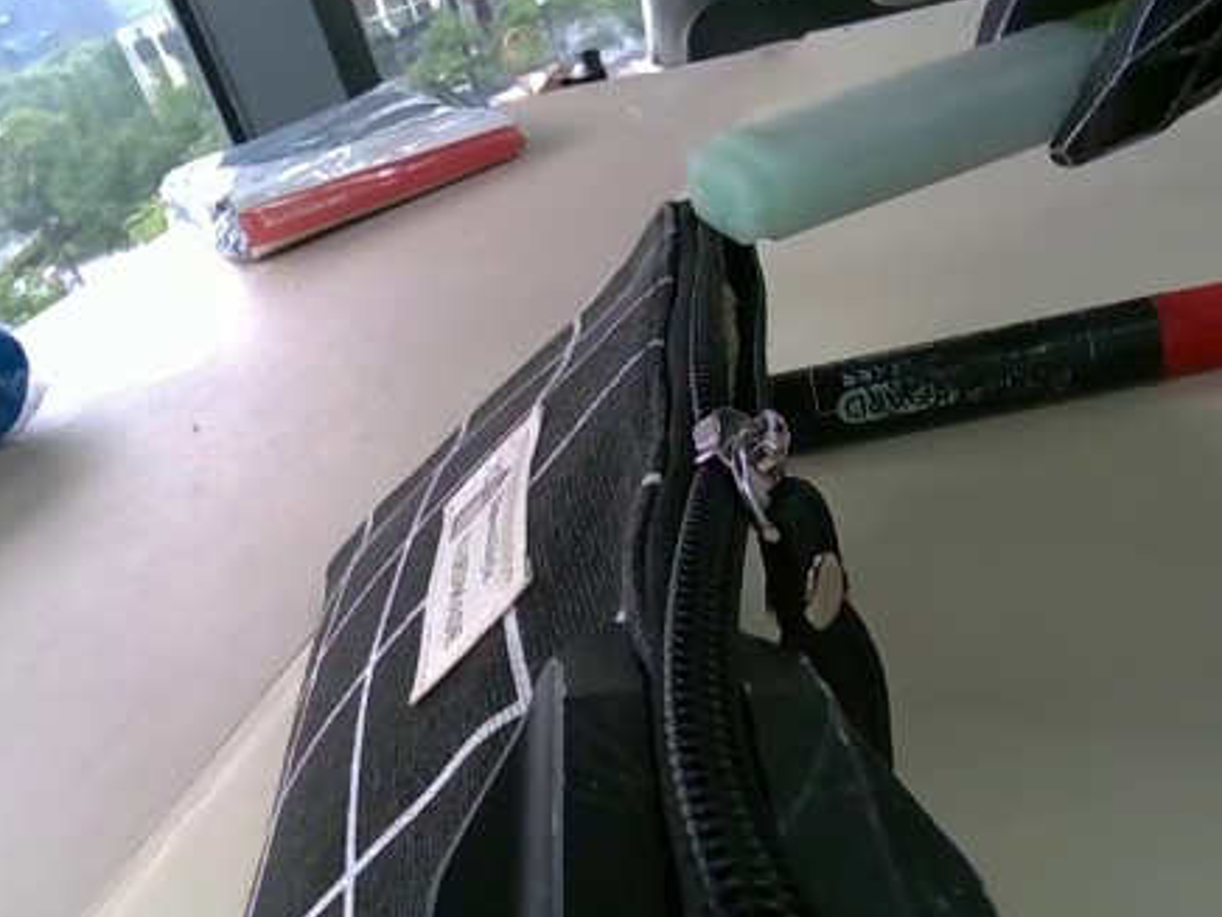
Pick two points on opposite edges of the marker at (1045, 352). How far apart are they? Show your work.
Actual size ≈ 1.7 cm
Edge pixels: (1039, 322), (1055, 398)
Size in pixels = √((1055 − 1039)² + (398 − 322)²) = 78 px
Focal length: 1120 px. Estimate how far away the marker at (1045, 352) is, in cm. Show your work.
Depth = focal length × actual size ÷ size in pixels = 1120 × 1.7 ÷ 78 = 24.4 cm
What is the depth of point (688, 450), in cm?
11.8
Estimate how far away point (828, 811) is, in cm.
7.0
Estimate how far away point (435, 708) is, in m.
0.15
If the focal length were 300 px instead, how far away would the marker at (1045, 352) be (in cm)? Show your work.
Depth = focal length × actual size ÷ size in pixels = 300 × 1.7 ÷ 78 = 6.5 cm
